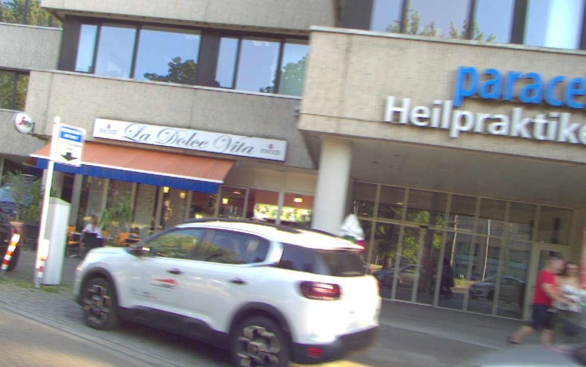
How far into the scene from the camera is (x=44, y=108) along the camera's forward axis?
16.2 m

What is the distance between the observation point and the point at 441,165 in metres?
11.4

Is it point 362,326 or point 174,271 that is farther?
point 174,271

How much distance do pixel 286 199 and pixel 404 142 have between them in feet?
27.5

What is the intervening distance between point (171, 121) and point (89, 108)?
2719 mm

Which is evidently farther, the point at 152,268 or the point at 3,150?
the point at 3,150

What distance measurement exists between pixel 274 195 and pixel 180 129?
4216 millimetres

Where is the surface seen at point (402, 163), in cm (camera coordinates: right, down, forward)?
(261, -42, 1203)

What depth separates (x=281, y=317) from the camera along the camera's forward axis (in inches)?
201

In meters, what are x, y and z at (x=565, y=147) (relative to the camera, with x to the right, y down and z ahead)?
(5.09, -0.63, 9.49)

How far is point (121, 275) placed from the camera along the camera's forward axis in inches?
257

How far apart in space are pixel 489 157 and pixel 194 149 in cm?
859

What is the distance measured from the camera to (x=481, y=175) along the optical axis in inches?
469

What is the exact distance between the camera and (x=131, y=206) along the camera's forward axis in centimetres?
1670

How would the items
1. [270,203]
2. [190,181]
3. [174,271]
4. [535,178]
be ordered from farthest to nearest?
[270,203]
[190,181]
[535,178]
[174,271]

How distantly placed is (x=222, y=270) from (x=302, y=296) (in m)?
1.11

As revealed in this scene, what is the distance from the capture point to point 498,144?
9648mm

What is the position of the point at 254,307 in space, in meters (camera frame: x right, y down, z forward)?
(-0.42, 1.30, 5.35)

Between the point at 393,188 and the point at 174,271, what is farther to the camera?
the point at 393,188

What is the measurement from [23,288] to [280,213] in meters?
8.32

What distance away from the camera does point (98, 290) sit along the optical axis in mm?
6710

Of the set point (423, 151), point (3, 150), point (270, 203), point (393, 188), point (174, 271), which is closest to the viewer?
point (174, 271)

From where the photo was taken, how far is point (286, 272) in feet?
17.6
